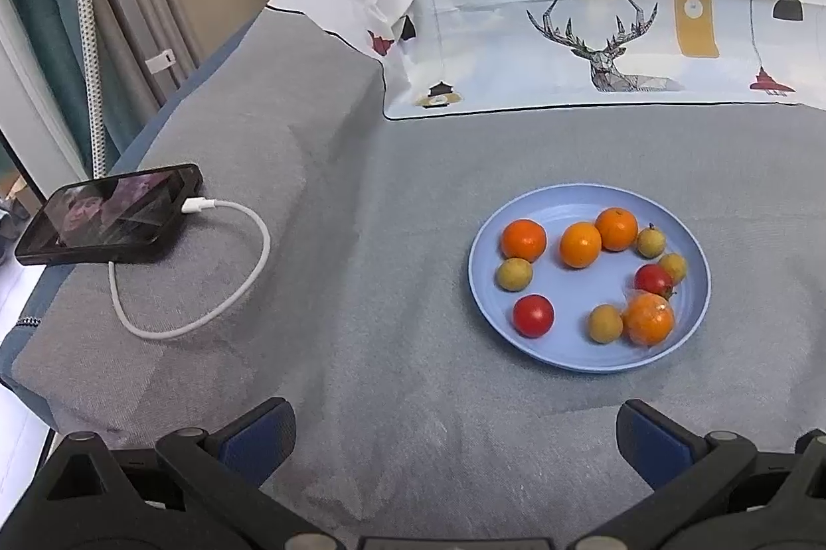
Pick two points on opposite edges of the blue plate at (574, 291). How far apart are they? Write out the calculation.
Physical span ≈ 19.7 cm
Edge pixels: (469, 258), (709, 298)
Span in pixels = sqrt((709 - 469)^2 + (298 - 258)^2) = 243 px
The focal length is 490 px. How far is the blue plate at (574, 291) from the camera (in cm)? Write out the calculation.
Distance from the camera = focal length * physical span / span in pixels = 490 * 19.7 / 243 = 39.7 cm
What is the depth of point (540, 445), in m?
0.316
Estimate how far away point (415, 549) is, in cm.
6.0
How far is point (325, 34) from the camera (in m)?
0.483
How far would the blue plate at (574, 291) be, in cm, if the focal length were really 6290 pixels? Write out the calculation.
Distance from the camera = focal length * physical span / span in pixels = 6290 * 19.7 / 243 = 509.9 cm
